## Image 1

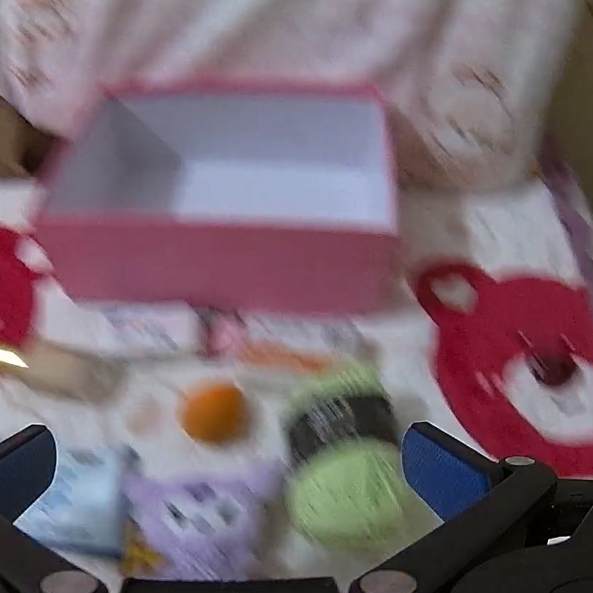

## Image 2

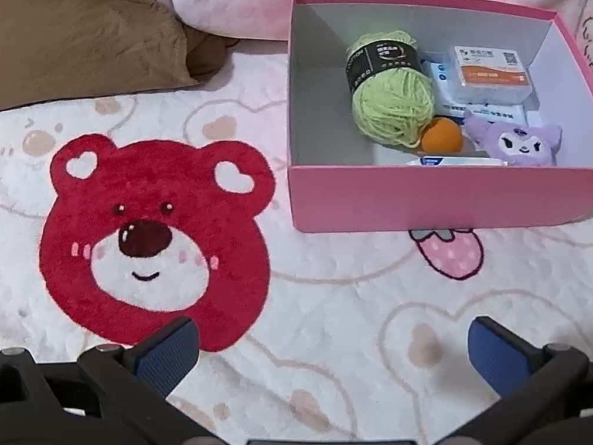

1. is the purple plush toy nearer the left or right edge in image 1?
Left
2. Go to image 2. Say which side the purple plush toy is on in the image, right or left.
Right
